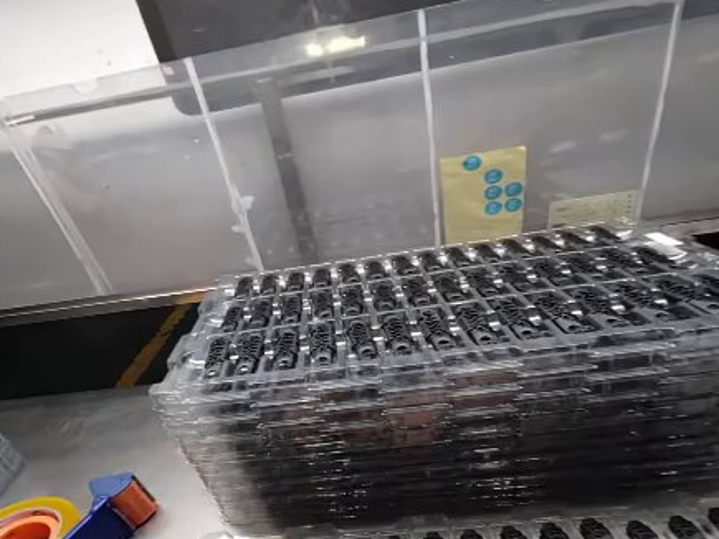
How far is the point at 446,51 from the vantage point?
573mm

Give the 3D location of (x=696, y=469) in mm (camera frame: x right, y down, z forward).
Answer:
(283, 224, 433)

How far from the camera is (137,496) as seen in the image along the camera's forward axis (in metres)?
0.420

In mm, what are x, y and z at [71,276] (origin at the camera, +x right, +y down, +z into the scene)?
(-374, 12, 652)

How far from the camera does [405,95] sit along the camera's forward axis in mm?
590

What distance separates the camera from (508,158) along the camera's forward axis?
0.622m

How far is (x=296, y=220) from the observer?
0.644m

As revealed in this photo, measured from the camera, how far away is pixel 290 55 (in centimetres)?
56.1

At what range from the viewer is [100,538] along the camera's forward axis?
1.251ft

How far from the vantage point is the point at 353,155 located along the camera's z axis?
61.6cm

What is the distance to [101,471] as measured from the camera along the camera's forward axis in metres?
0.514
